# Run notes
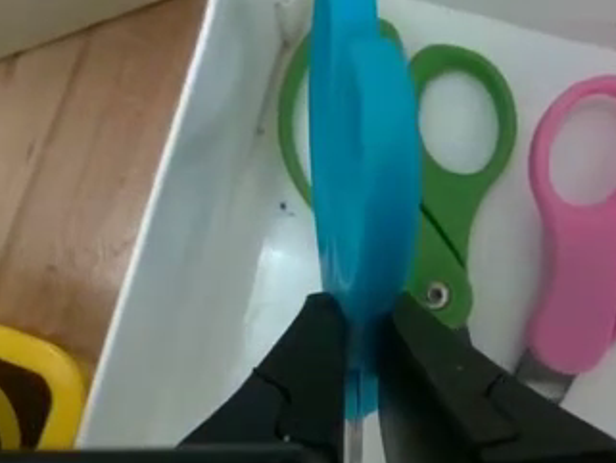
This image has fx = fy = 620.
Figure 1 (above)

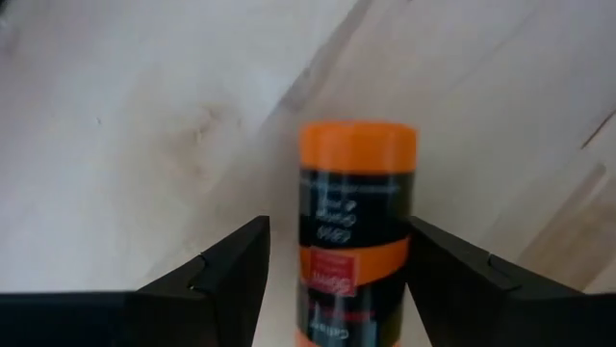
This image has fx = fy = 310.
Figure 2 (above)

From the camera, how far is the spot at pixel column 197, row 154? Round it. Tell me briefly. It's roughly 0.11 meters from the lens.
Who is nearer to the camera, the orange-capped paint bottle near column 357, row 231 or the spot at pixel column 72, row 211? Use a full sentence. The orange-capped paint bottle near column 357, row 231 is in front.
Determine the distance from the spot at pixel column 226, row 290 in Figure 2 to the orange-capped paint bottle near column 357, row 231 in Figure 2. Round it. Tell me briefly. Straight line: 0.03 meters.
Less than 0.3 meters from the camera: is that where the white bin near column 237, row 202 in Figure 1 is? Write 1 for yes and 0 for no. 1
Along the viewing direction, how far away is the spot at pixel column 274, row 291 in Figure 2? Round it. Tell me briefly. Around 0.12 meters.
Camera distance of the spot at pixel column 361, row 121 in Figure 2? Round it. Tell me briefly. Roughly 0.11 meters from the viewpoint.
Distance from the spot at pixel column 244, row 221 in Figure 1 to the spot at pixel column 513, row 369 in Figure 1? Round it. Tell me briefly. Approximately 0.07 meters.
